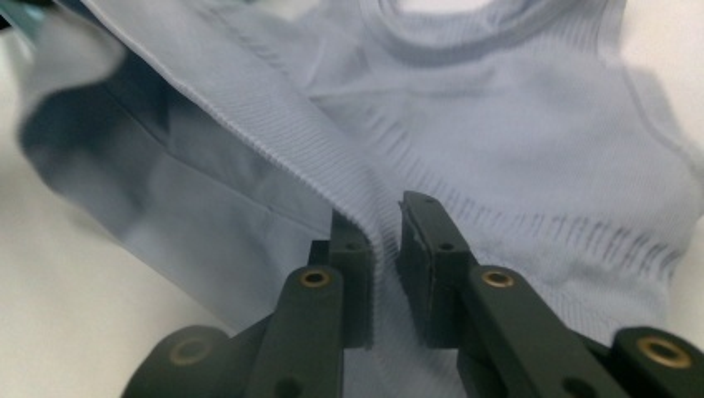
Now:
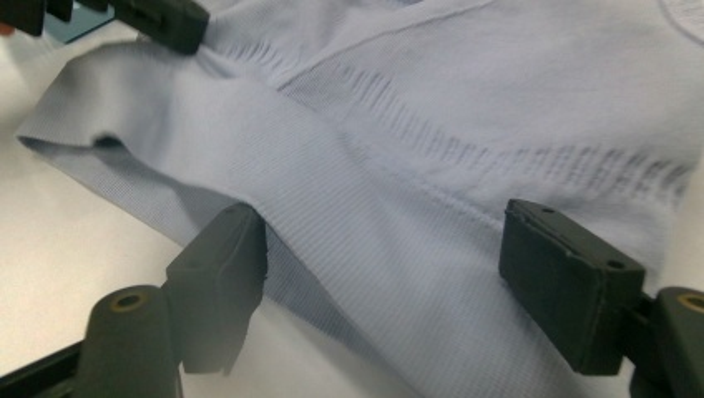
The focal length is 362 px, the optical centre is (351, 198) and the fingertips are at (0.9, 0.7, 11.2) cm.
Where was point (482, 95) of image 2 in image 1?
[490, 165]
